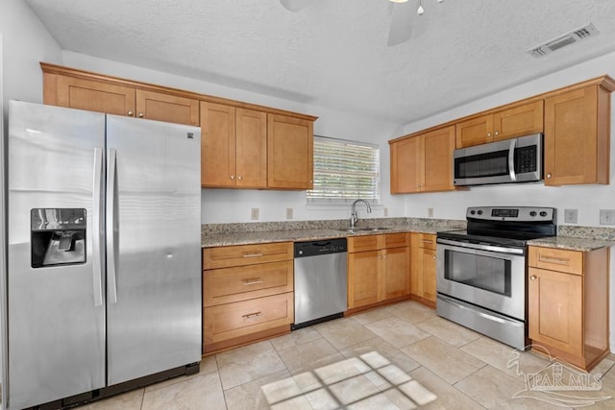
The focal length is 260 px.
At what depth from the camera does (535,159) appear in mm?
2398

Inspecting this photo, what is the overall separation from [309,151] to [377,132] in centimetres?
150

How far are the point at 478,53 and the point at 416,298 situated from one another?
2674mm

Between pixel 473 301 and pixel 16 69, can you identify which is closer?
pixel 16 69

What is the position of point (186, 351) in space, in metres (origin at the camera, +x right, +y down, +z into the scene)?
(-0.88, 1.08, 1.94)

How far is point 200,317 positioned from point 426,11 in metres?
2.66

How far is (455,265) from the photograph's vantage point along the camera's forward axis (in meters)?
2.77

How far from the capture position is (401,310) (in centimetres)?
307

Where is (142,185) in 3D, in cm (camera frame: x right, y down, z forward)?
(-110, -13, 177)

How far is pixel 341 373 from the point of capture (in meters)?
1.95

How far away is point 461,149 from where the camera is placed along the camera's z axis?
119 inches

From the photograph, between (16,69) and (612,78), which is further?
(612,78)

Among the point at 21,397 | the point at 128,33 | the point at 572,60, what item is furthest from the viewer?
the point at 572,60

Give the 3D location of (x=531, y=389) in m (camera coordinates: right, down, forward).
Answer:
(1.51, 1.24, 1.78)

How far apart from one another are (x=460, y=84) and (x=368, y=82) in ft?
3.25

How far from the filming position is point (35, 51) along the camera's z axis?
181cm

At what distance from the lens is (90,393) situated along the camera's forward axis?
169cm

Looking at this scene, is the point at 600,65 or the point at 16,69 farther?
the point at 600,65

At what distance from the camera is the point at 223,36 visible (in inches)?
78.9

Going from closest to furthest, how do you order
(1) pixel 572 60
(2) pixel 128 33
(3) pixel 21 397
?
(3) pixel 21 397
(2) pixel 128 33
(1) pixel 572 60

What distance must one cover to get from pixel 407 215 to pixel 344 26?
299 cm

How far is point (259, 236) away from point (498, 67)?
9.02 feet

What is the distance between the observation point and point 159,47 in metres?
2.16
